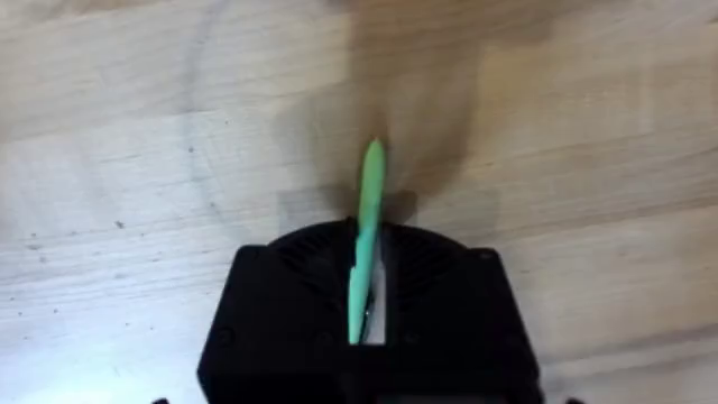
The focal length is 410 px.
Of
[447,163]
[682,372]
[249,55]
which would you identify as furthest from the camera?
[682,372]

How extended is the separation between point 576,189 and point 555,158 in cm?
2.1

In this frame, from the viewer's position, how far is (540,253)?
221mm

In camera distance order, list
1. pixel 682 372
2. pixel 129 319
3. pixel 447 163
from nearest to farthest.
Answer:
pixel 447 163 < pixel 129 319 < pixel 682 372

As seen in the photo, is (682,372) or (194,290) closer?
(194,290)

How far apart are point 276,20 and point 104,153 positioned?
0.326ft

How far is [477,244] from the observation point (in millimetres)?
217

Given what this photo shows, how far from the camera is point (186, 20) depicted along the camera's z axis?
0.171 m

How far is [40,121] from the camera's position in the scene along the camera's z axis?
0.181m

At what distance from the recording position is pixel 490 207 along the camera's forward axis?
20.9 centimetres

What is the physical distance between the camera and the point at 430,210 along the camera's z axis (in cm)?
20.8

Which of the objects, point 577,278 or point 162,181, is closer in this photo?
point 162,181

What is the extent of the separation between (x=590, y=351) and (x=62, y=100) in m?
0.310

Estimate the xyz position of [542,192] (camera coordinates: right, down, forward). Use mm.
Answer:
(90, -2, 208)

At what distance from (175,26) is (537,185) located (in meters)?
0.182

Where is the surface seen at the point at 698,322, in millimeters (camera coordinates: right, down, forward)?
(201, 76, 246)

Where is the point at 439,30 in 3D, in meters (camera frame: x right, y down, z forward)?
(0.033, -0.072, 0.177)

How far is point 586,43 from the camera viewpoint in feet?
0.600

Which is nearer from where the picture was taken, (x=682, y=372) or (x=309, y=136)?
(x=309, y=136)

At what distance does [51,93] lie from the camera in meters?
0.177

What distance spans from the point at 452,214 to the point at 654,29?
0.122 metres

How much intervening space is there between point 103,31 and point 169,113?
0.040 metres

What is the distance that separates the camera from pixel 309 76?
18.1cm
